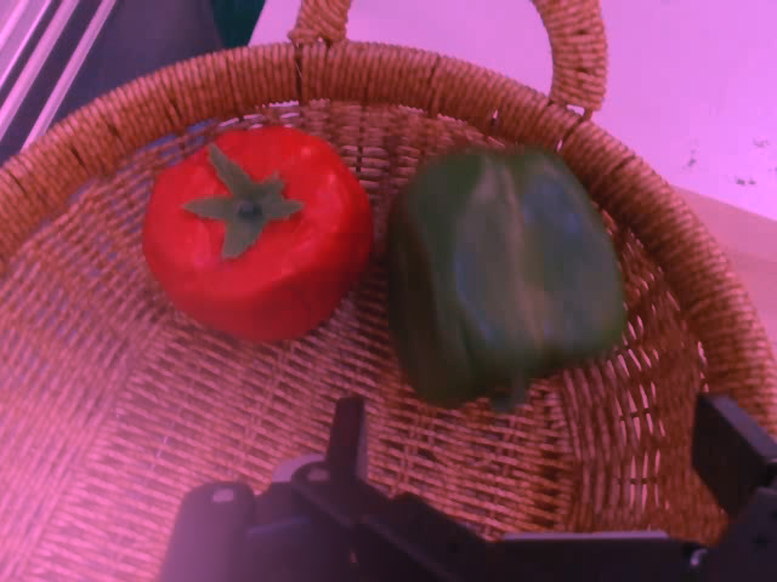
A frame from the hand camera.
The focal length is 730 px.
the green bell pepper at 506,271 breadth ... 73 millimetres
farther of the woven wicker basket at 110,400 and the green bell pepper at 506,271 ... the woven wicker basket
